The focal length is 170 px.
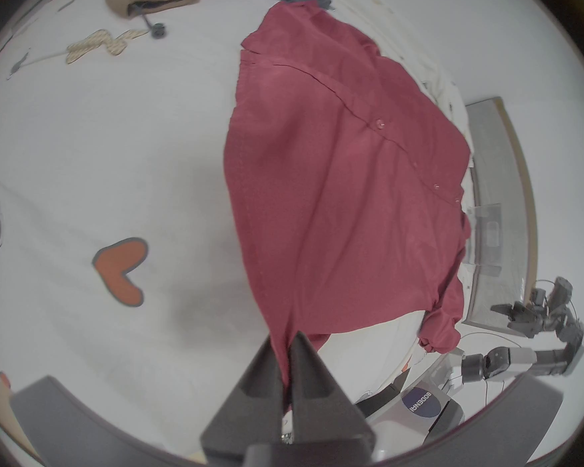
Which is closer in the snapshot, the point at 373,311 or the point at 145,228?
the point at 145,228

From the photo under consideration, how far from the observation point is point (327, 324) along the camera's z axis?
5.23 inches

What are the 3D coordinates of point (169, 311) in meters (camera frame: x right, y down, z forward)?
(-0.076, 0.048, 0.086)

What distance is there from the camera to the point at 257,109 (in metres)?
0.106

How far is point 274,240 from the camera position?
0.110 meters

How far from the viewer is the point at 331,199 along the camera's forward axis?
0.442 feet

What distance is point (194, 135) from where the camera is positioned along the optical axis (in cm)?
9.4

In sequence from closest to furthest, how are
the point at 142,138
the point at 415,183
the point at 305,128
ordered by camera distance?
the point at 142,138
the point at 305,128
the point at 415,183

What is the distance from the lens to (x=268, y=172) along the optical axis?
0.111 meters

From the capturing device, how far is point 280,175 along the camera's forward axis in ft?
0.376

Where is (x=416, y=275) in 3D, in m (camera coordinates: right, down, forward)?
(0.177, 0.058, 0.210)

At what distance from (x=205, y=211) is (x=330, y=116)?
0.134 metres

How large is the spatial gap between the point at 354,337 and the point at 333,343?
0.099 ft

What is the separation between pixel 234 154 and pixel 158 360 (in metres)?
0.147

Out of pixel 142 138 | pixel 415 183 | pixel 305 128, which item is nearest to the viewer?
pixel 142 138

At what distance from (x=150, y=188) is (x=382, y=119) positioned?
24.7 cm

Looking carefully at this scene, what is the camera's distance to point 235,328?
105 mm

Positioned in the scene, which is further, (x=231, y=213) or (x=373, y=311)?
(x=373, y=311)

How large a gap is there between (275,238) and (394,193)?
0.155 meters

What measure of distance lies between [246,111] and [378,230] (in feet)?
0.508

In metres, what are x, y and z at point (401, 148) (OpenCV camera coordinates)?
(0.146, -0.114, 0.196)

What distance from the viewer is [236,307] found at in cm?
10.6
